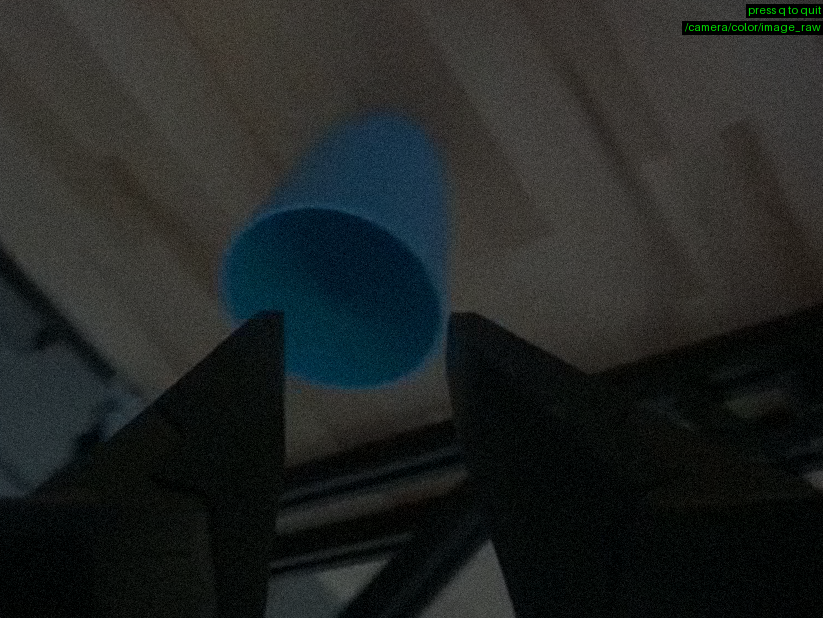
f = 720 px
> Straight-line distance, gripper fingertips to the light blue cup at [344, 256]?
Roughly 20 centimetres
